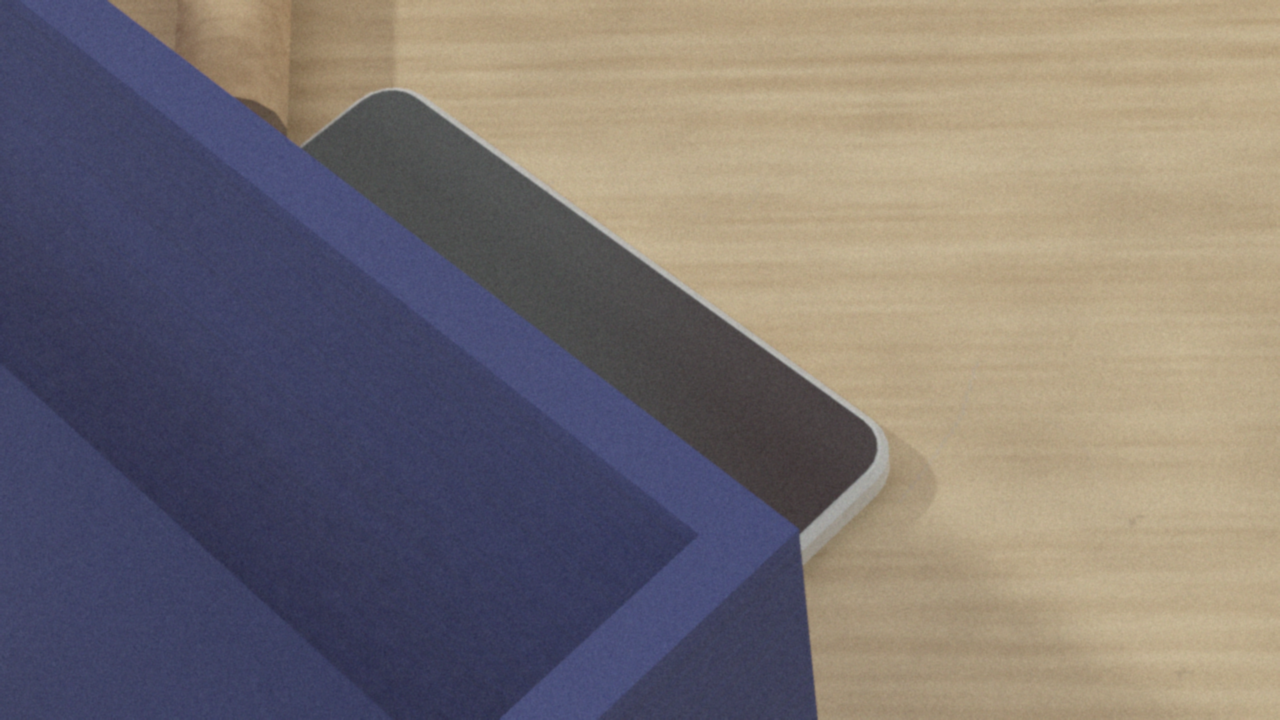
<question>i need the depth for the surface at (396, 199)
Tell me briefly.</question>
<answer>52.2 centimetres or so.</answer>
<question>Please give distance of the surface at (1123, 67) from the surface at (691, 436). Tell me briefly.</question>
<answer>13.1 centimetres</answer>
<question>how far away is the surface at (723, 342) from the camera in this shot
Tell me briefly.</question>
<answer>Approximately 49.1 centimetres.</answer>
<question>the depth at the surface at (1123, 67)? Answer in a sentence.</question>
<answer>The depth is 53.3 centimetres.</answer>
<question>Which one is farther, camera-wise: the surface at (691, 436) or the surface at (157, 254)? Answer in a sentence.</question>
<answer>The more distant is the surface at (691, 436).</answer>
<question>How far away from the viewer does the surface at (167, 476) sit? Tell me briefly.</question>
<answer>Roughly 46.4 centimetres.</answer>
